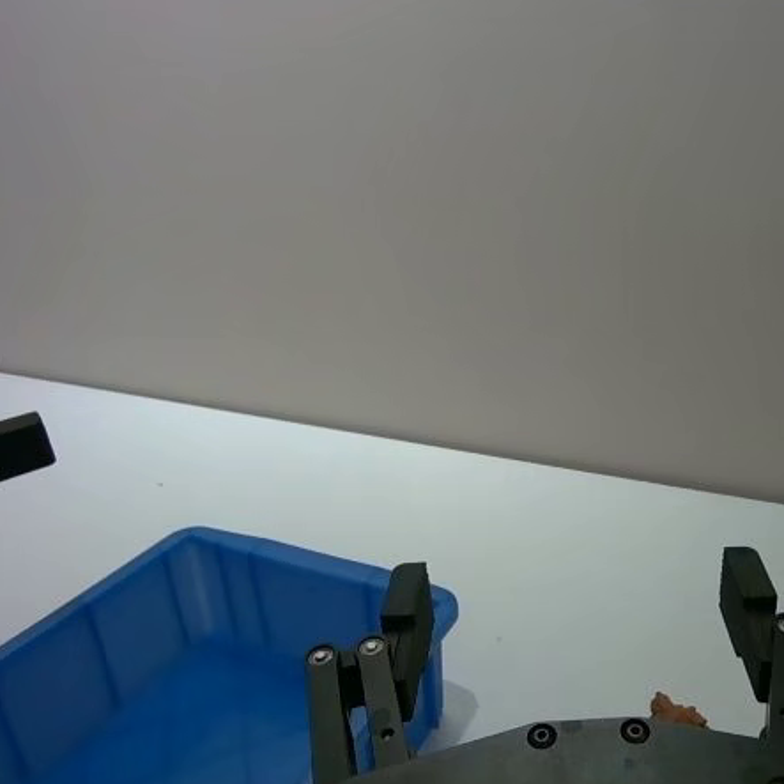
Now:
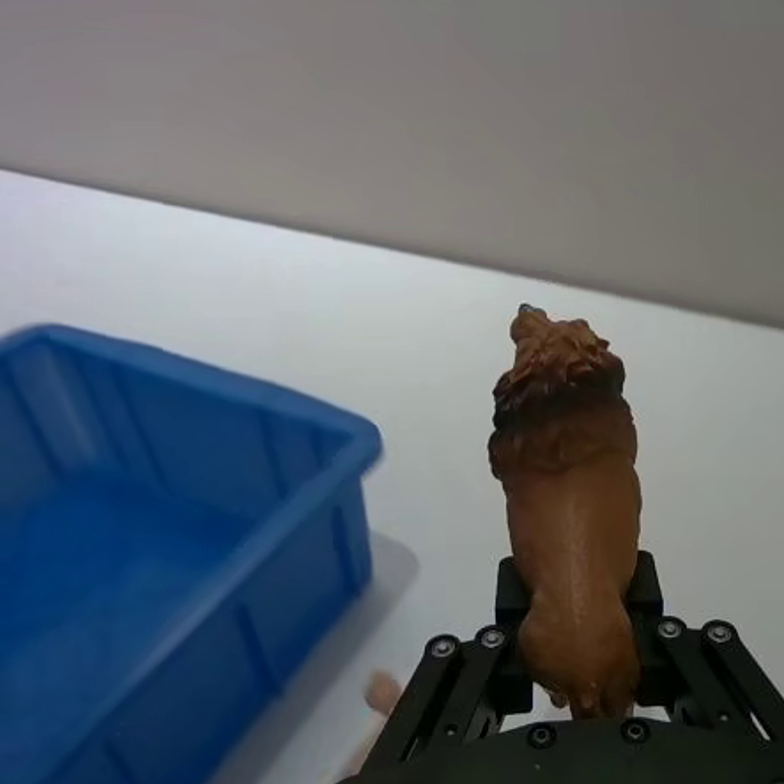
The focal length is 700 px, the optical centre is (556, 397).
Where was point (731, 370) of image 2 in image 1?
[705, 534]
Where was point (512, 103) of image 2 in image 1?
[519, 332]
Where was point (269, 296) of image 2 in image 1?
[326, 489]
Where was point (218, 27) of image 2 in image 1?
[288, 280]
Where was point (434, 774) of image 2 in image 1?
on the gripper
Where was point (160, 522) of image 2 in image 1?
[271, 680]
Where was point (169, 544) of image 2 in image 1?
[281, 697]
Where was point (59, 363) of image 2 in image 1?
[200, 557]
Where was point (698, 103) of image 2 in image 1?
[662, 331]
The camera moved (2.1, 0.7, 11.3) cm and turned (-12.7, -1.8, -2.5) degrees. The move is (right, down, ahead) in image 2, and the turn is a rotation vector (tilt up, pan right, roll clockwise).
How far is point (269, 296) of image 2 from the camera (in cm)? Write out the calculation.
Same point in image 1: (326, 489)
Lens distortion: small
With the camera's turn undone = (326, 489) rotated by (12.7, 1.8, 2.5) degrees = (350, 324)
Parallax in x = 350 − 269 = 81 px
Pixels from centre = 350 − 556 = -206 px
Depth = (focal length × move right − pixels from centre × move ahead) / parallax = (700 × 2.1 − (-206) × 11.3) / 81 = (1470 − (-2327.8)) / 81 = 3797.8 / 81 = 46.9 cm
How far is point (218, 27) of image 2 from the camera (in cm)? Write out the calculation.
Same point in image 1: (288, 280)
Lens distortion: small
With the camera's turn undone = (288, 280) rotated by (12.7, 1.8, 2.5) degrees = (305, 102)
Parallax in x = 305 − 218 = 87 px
Pixels from centre = 305 − 556 = -251 px
Depth = (focal length × move right − pixels from centre × move ahead) / parallax = (700 × 2.1 − (-251) × 11.3) / 87 = (1470 − (-2836.3)) / 87 = 4306.3 / 87 = 49.5 cm
